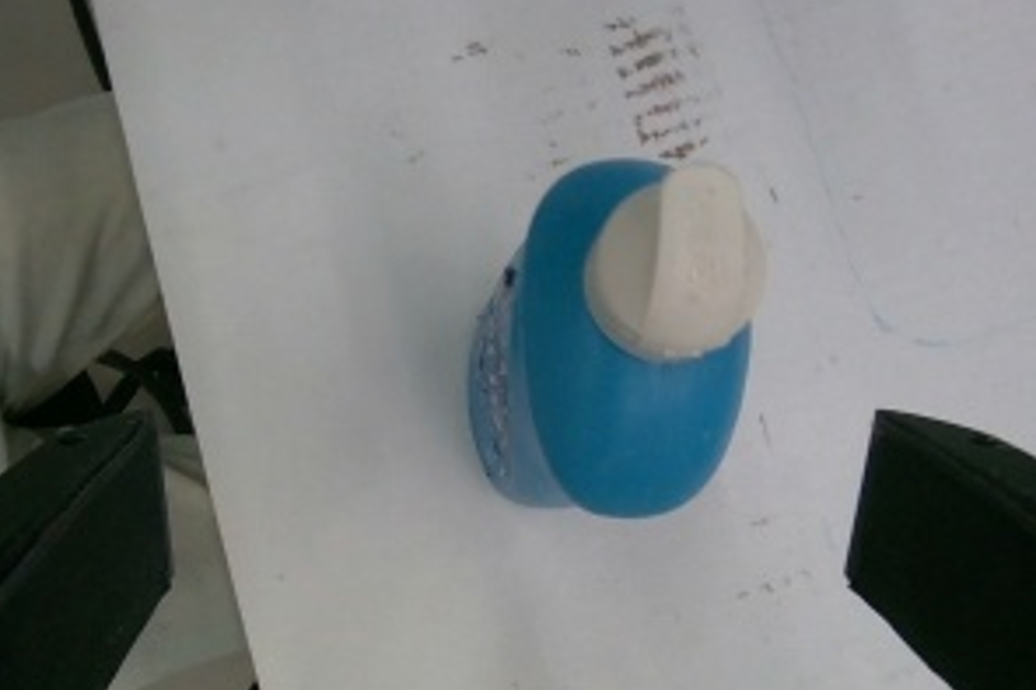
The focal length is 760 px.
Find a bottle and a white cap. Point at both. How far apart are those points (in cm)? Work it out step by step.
Bottle: at (610, 355), depth ~ 15.7 cm
White cap: at (677, 264), depth ~ 13.4 cm
Gap in the image plane ~ 1.6 cm
Depth gap = 15.7 - 13.4 = 2.3 cm
Distance = sqrt(gap in the image plane**2 + depth gap**2) = sqrt(1.6**2 + 2.3**2) = 2.8 cm
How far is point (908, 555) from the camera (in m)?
0.09
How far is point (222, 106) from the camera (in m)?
0.34
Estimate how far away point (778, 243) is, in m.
0.34
